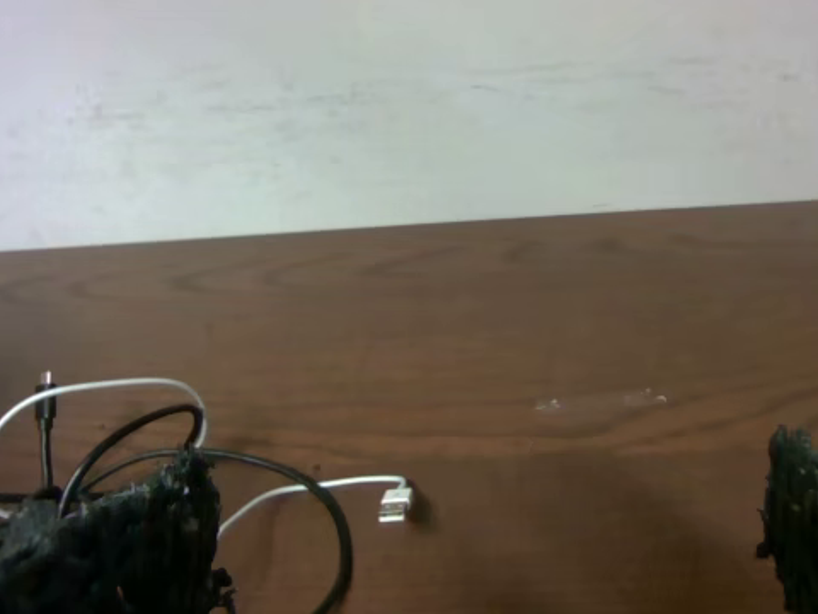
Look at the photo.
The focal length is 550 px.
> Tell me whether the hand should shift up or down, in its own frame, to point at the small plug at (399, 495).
down
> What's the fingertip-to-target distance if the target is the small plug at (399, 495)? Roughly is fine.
~224 mm
